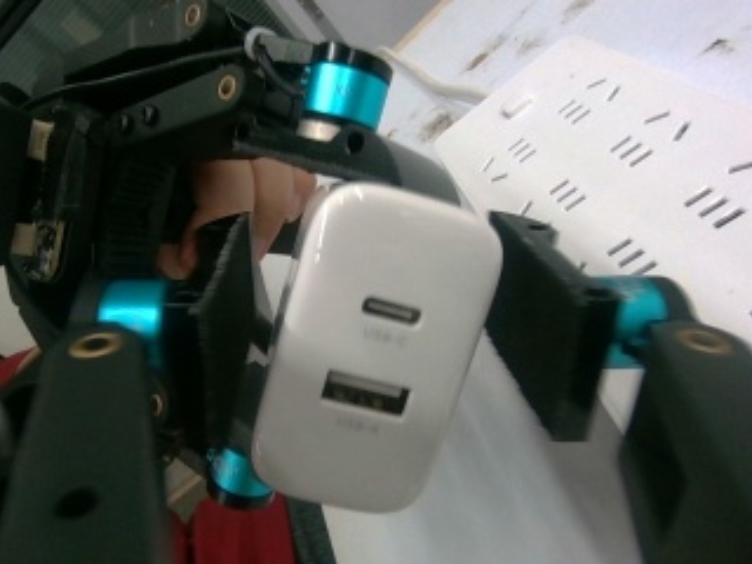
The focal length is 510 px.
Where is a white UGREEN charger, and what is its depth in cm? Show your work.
Position in the image: (388, 287)
Edge pixels: (276, 322), (463, 377)
Apparent size = √((463 − 276)² + (377 − 322)²) = 195 px
Real size ≈ 3.4 cm
Depth = focal length × real size / apparent size = 510 × 3.4 / 195 = 8.9 cm
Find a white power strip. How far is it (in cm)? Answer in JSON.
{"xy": [673, 184], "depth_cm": 16.0}
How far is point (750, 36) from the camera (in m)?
0.213
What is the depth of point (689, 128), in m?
0.169
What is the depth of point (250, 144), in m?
0.099
